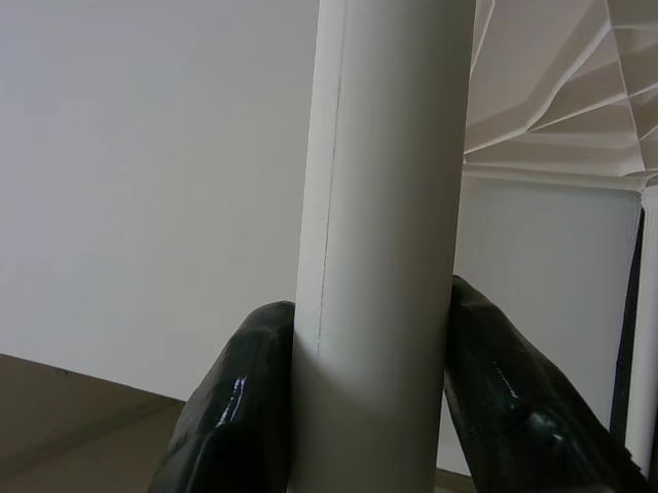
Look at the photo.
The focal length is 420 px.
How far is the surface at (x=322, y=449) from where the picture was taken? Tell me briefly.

Looks like 7.4 centimeters.

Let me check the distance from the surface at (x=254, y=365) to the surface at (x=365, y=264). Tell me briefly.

Estimated: 2.5 centimeters.

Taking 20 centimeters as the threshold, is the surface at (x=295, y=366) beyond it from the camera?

Nope

